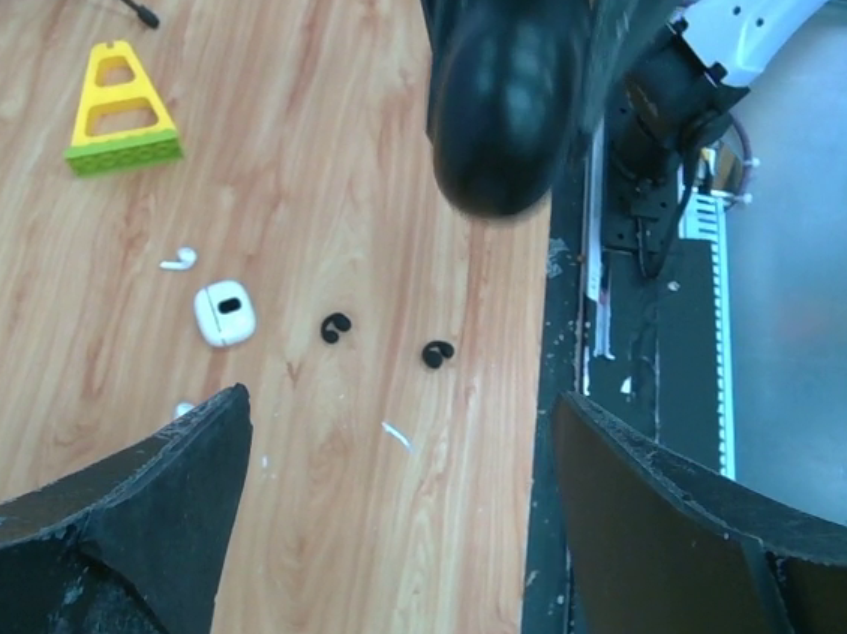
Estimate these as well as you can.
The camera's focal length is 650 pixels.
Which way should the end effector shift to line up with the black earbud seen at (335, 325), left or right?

Left.

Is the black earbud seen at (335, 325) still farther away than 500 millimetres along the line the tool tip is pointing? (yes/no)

No.

